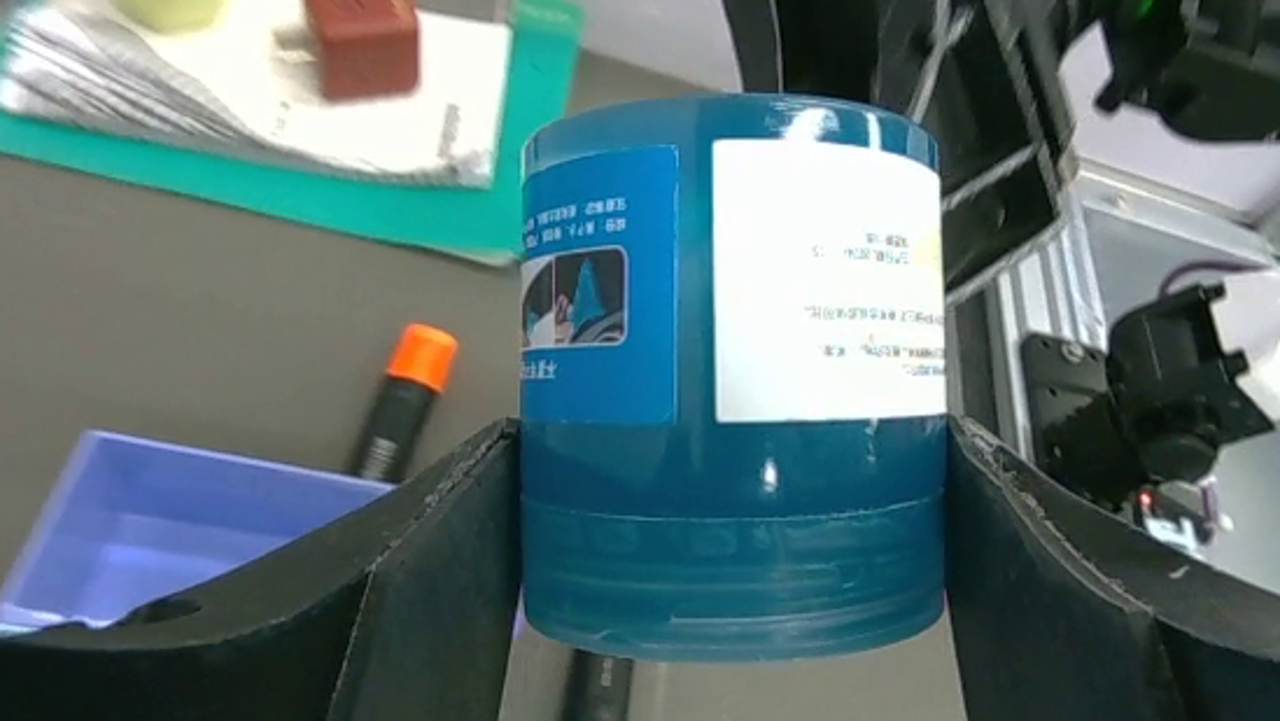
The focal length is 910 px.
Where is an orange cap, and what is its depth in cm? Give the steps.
Position in the image: (425, 351)
Opposite edges: (397, 347), (450, 364)
Size in the image = √((450 - 397)² + (364 - 347)²) = 56 px
Real size ≈ 2.8 cm
Depth = focal length × real size / size in the image = 910 × 2.8 / 56 = 45.5 cm
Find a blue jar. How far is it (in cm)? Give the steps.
Position in the image: (737, 332)
Opposite edges: (733, 96), (733, 659)
Size in the image = 659 - 96 = 563 px
Real size ≈ 6.8 cm
Depth = focal length × real size / size in the image = 910 × 6.8 / 563 = 11.0 cm
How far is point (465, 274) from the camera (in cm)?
52.4
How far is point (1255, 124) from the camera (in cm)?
30.1
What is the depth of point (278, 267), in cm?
48.8
